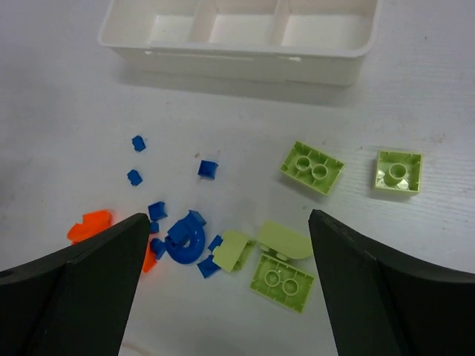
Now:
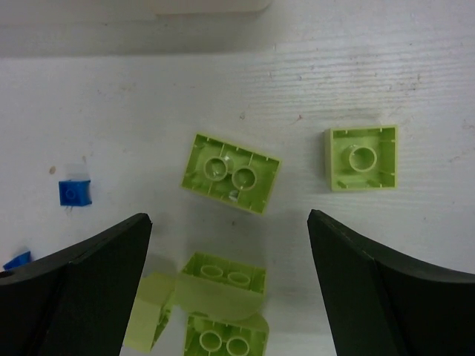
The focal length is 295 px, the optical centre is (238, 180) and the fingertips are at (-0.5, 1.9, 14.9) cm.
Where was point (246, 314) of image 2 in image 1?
[303, 255]
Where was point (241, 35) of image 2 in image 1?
[333, 97]
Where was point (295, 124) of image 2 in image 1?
[357, 152]
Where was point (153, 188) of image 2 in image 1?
[257, 175]
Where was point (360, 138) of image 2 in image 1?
[398, 162]
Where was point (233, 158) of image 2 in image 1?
[315, 159]
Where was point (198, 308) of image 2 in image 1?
[273, 246]
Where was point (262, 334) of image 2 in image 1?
[310, 279]
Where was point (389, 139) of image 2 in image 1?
[416, 162]
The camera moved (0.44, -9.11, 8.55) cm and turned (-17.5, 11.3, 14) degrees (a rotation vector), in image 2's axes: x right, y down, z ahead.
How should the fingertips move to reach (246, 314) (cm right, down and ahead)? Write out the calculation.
In image 1: (303, 255)
Lens distortion: small
Corrected for the turn = (303, 255) rotated by (17.5, -11.3, -14) degrees = (248, 153)
Parallax in y = 153 - 314 = -161 px
Pixels from centre = 153 - 180 = -27 px
Depth = (focal length * move down - pixels from centre * move ahead) / parallax = (295 * (-9.11) - (-27) * 8.55) / (-161) = (-2687.45 - (-230.85)) / (-161) = -2456.6 / (-161) = 15.3 cm
Right of the camera ≈ 0.4 cm
Down from the camera ≈ 7.1 cm
From the fingertips = (right, down, depth) - fingertips = (0.4, 7.1, 15.3) - (-0.5, 1.9, 14.9) = (0.9, 5.2, 0.4) cm
Is that point where the fingertips would close? no
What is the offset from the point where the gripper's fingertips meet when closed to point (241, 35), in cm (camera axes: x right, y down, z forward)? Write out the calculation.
In image 1: (333, 97)
Lens distortion: small
Corrected for the turn = (333, 97) rotated by (17.5, -11.3, -14) degrees = (245, -24)
Parallax in y = -24 - 35 = -59 px
Pixels from centre = -24 - 180 = -204 px
Depth = (focal length * move down - pixels from centre * move ahead) / parallax = (295 * (-9.11) - (-204) * 8.55) / (-59) = (-2687.45 - (-1744.2)) / (-59) = -943.25 / (-59) = 16.0 cm
Right of the camera = (x - centre x) * depth / focal length = (241 - 238) * 16.0 / 295 = 0.2 cm
Down from the camera = (y - centre y) * depth / focal length = (35 - 180) * 16.0 / 295 = -7.9 cm
From the fingertips = (right, down, depth) - fingertips = (0.2, -7.9, 16.0) - (-0.5, 1.9, 14.9) = (0.7, -9.8, 1.1) cm
Is that point where the fingertips would close? no
